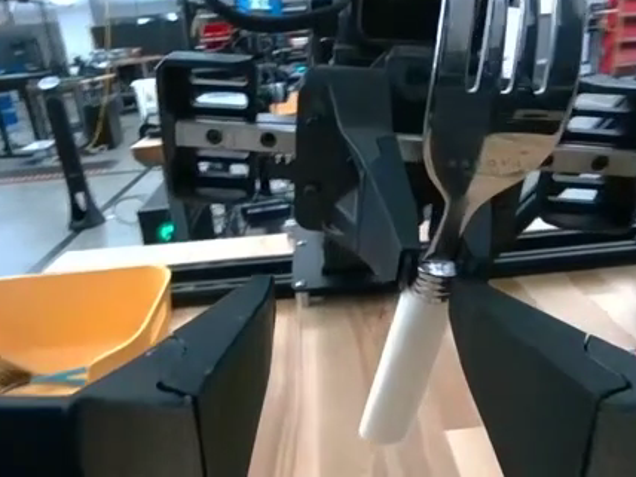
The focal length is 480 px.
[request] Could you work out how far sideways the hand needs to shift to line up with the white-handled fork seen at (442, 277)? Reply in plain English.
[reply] It comes to 0.6 inches to the right.
